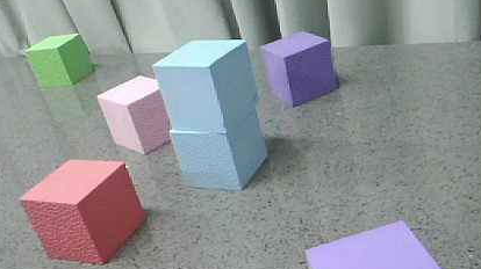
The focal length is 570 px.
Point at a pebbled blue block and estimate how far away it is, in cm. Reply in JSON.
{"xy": [206, 79], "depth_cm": 46.0}
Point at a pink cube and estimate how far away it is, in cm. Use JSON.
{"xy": [133, 108], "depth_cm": 59.3}
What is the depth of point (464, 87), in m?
0.602
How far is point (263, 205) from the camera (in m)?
0.487
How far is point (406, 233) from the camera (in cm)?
32.3
